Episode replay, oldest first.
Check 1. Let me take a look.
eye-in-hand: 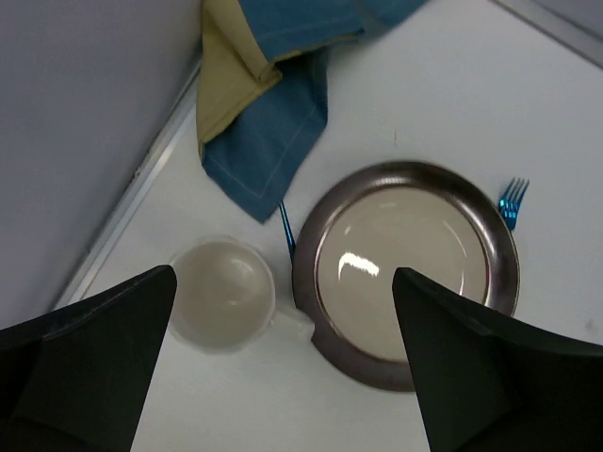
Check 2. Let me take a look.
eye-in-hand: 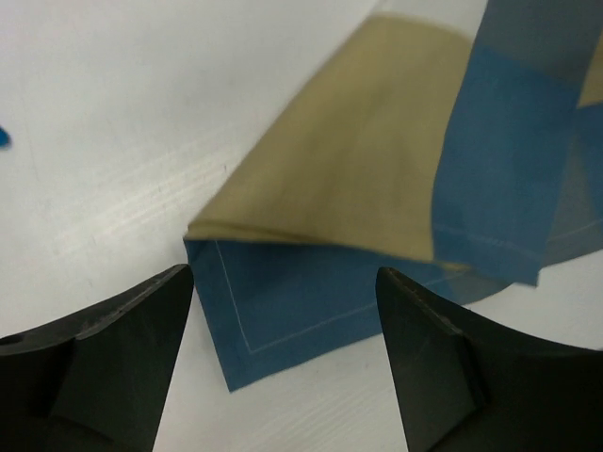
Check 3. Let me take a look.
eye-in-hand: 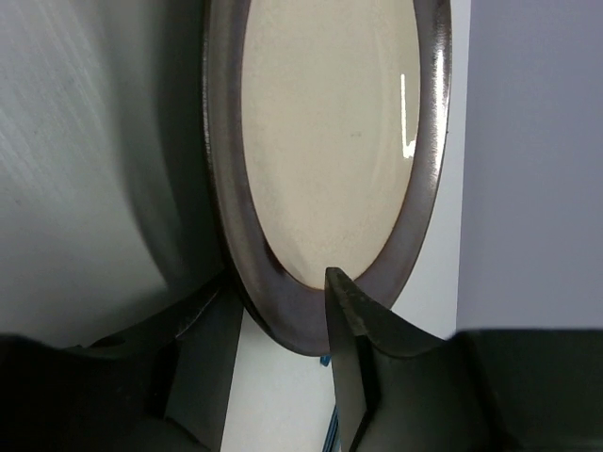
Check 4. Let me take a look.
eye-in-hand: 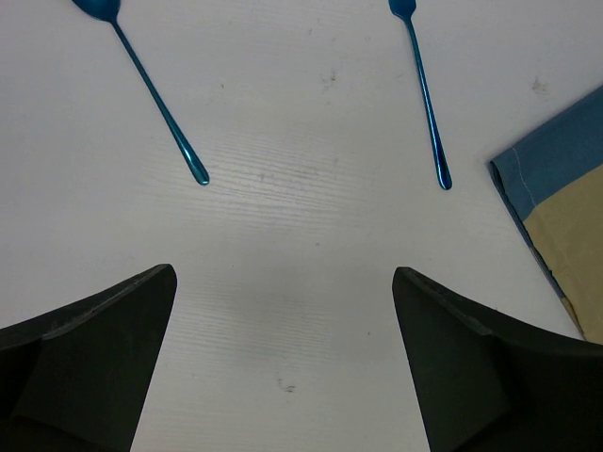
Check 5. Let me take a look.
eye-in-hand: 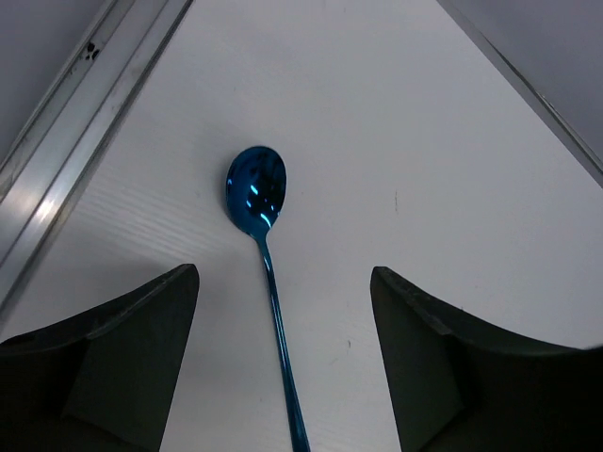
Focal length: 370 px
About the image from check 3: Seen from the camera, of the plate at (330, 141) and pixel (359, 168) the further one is pixel (359, 168).
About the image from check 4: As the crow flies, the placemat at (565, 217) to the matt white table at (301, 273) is 249 mm.
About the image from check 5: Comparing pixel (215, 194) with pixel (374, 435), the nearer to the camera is pixel (215, 194).
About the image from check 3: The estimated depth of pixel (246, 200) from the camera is 116 mm.
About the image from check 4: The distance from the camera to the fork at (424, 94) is 324 mm.
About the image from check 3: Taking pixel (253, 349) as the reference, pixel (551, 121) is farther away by 262 mm.
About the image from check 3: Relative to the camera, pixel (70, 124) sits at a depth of 91 mm.
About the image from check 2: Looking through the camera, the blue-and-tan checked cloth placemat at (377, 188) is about 230 mm away.
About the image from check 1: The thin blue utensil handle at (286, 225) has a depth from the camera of 382 mm.
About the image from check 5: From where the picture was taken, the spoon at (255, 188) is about 212 mm away.
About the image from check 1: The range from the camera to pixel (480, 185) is 396 mm.
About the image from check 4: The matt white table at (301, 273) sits 322 mm from the camera.
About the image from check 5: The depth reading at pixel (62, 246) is 182 mm.
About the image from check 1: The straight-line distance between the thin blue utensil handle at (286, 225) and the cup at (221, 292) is 123 mm.
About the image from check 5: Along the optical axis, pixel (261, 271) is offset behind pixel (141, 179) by 32 mm.
